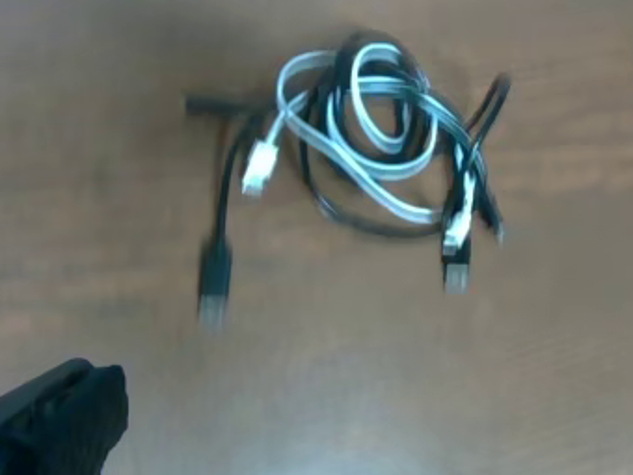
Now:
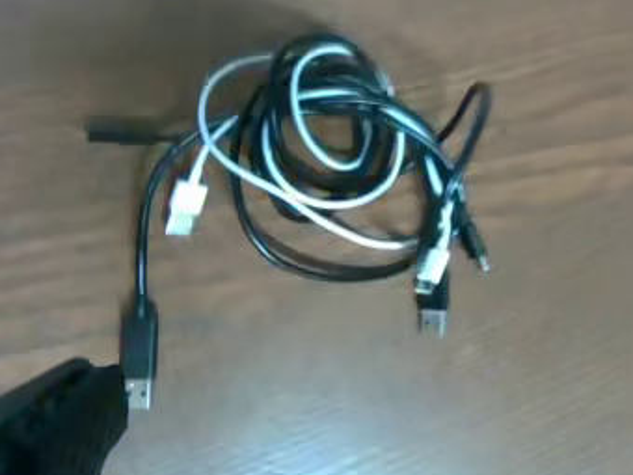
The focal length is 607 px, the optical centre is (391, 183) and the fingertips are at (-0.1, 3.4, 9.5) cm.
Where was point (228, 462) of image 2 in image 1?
[281, 382]
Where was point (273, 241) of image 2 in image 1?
[329, 198]
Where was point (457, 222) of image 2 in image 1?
[478, 195]
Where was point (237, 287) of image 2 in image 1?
[297, 234]
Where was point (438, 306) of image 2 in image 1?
[461, 261]
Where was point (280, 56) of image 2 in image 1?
[344, 47]
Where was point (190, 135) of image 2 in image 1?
[267, 107]
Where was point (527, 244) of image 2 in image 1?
[535, 223]
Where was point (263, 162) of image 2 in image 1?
[327, 132]
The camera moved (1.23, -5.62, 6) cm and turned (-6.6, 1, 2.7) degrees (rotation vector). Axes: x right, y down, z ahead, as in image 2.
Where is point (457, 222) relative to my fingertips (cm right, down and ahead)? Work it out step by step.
In image 1: (478, 195)
Lens distortion: small
Without the rotation = (478, 195) rotated by (6.6, -1, -2.7) degrees = (466, 121)
Disparity in y = 121 - 222 = -101 px
Pixels from centre = 121 - 183 = -62 px
Depth = (focal length × move down - pixels from centre × move ahead) / disparity = (607 × (-5.62) - (-62) × 6) / (-101) = (-3411.34 - (-372)) / (-101) = -3039.34 / (-101) = 30.1 cm
Right of the camera = (x - centre x) × depth / focal length = (457 - 391) × 30.1 / 607 = 3.3 cm
Down from the camera = (y - centre y) × depth / focal length = (222 - 183) × 30.1 / 607 = 1.9 cm
Offset = (right, down, depth) - fingertips = (3.3, 1.9, 30.1) - (-0.1, 3.4, 9.5) = (3.4, -1.5, 20.6) cm
Would the fingertips close on that exact spot? no
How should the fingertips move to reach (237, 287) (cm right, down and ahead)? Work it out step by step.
In image 1: (297, 234)
Lens distortion: small
Without the rotation = (297, 234) rotated by (6.6, -1, -2.7) degrees = (287, 169)
Disparity in y = 169 - 287 = -118 px
Pixels from centre = 169 - 183 = -14 px
Depth = (focal length × move down - pixels from centre × move ahead) / disparity = (607 × (-5.62) - (-14) × 6) / (-118) = (-3411.34 - (-84)) / (-118) = -3327.34 / (-118) = 28.2 cm
Right of the camera = (x - centre x) × depth / focal length = (237 - 391) × 28.2 / 607 = -7.2 cm
Down from the camera = (y - centre y) × depth / focal length = (287 - 183) × 28.2 / 607 = 4.8 cm
Offset = (right, down, depth) - fingertips = (-7.2, 4.8, 28.2) - (-0.1, 3.4, 9.5) = (-7.1, 1.4, 18.7) cm
Would the fingertips close on that exact spot? no
